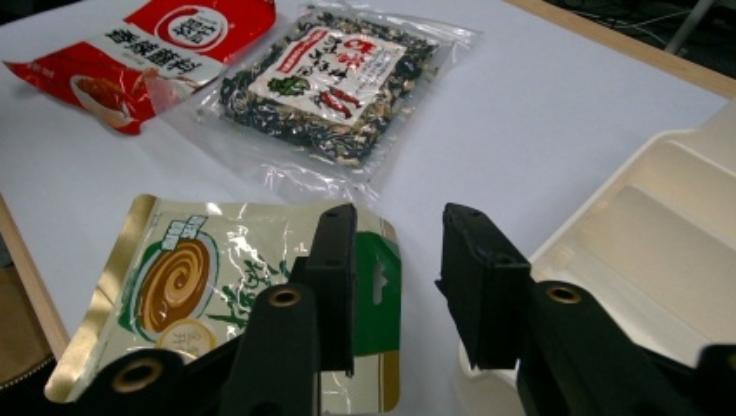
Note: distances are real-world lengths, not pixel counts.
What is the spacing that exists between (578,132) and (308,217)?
0.764 ft

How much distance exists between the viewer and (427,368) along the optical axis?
20.6 centimetres

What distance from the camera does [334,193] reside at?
265mm

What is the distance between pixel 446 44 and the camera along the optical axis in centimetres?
36.5

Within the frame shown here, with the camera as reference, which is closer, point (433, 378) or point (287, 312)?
point (287, 312)

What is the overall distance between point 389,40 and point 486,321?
34.2cm

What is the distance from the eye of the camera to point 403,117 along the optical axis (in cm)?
30.8

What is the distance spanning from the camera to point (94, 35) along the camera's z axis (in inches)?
15.40

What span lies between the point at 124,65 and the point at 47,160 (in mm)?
109

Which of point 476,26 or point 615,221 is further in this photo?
point 476,26

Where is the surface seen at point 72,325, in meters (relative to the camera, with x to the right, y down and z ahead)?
(-0.175, 0.069, 0.222)

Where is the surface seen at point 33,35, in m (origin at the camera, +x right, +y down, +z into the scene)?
(-0.346, -0.180, 0.391)

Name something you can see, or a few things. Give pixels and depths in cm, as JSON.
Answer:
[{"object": "white tray", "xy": [660, 226], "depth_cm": 19.4}, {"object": "red packet", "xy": [148, 44], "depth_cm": 37.6}]

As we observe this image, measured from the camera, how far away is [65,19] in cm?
40.8

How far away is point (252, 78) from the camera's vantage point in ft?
1.06

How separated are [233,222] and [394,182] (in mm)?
117

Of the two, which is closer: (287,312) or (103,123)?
(287,312)

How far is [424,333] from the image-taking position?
0.710ft
